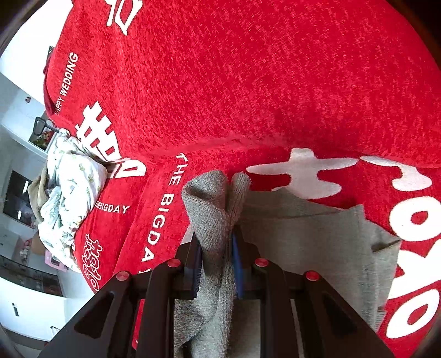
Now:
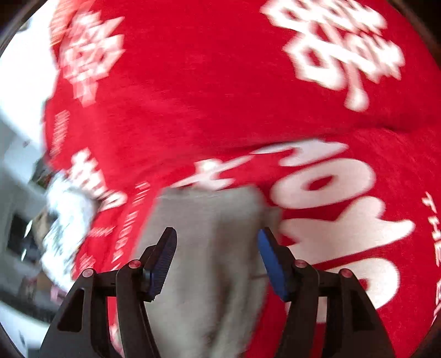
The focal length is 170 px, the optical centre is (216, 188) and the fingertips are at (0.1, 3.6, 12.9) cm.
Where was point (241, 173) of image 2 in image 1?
[351, 182]
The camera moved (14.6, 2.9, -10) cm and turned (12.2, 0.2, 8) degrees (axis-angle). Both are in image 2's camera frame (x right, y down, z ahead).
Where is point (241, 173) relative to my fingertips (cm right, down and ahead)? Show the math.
Same point in image 1: (351, 182)
Lens distortion: too large to triangulate
Depth by eye ≈ 28.4 cm
Right of the camera = (x - centre x) · depth / focal length = (241 - 216) · 28.4 / 170 = 4.2 cm
Down from the camera = (y - centre y) · depth / focal length = (173 - 188) · 28.4 / 170 = -2.5 cm
Offset = (right, down, depth) - fingertips = (4.2, -2.5, 28.4) - (0.1, 3.6, 12.9) = (4.1, -6.1, 15.5) cm
Would the fingertips close on that exact spot? no
